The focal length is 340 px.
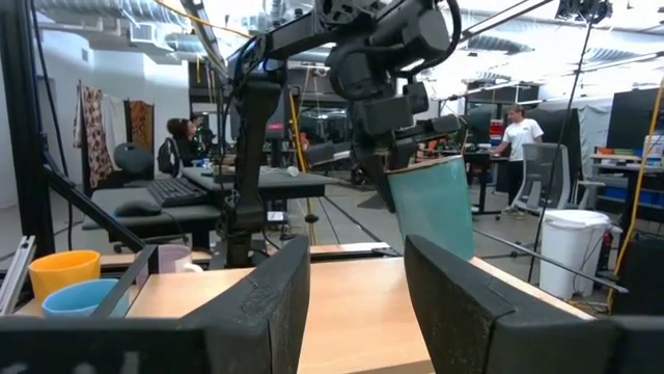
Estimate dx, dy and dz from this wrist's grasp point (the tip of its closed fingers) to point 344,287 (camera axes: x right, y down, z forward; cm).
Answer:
(0.6, 8.7, 25.0)

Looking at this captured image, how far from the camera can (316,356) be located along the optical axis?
0.796 feet

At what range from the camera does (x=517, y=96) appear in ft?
15.23

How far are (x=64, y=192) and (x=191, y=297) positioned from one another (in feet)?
1.59

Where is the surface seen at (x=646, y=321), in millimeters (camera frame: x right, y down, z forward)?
(34, 14, 36)

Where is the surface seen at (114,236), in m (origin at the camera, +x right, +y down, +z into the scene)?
(-0.431, 0.096, 0.669)

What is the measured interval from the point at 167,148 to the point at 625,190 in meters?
4.14

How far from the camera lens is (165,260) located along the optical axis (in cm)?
54.8

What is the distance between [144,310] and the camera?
0.29 meters

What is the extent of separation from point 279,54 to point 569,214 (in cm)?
252.6

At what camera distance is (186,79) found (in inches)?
179.46

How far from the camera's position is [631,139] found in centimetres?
225.0

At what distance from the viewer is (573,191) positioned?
2.86m

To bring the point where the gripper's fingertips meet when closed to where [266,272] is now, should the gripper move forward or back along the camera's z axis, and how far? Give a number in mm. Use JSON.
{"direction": "back", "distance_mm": 33}

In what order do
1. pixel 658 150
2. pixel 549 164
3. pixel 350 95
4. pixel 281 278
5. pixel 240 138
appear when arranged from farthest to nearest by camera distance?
1. pixel 549 164
2. pixel 658 150
3. pixel 240 138
4. pixel 350 95
5. pixel 281 278

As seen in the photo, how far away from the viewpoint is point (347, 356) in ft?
0.80

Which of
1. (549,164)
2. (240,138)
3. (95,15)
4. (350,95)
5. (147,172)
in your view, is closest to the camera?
(350,95)

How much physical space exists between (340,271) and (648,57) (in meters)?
5.11

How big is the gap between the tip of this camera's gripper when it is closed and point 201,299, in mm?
262

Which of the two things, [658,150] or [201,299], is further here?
[658,150]

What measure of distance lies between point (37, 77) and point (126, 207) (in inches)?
16.82

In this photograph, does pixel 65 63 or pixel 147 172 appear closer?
pixel 147 172

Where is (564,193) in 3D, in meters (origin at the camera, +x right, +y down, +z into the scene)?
(1.953, 0.045, 2.751)

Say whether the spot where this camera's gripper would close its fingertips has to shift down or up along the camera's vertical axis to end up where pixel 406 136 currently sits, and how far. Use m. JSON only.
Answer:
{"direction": "up", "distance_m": 0.081}

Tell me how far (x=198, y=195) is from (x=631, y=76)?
5.08 m

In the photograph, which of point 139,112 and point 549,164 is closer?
point 549,164

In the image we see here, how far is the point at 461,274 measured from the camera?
7.6cm
